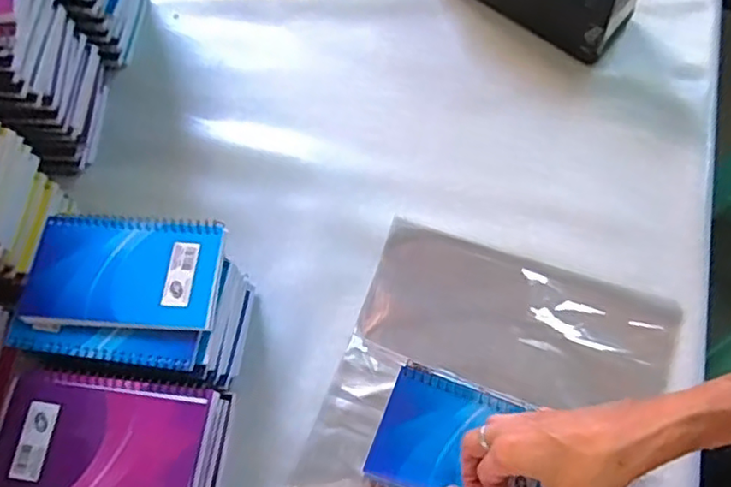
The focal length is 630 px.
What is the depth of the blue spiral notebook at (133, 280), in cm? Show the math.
Edge pixels: (31, 267), (219, 279)
True size ≈ 13.6 cm
Size in pixels = √((219 - 31)² + (279 - 267)²) = 188 px
Depth = focal length · true size / size in pixels = 630 · 13.6 / 188 = 45.6 cm
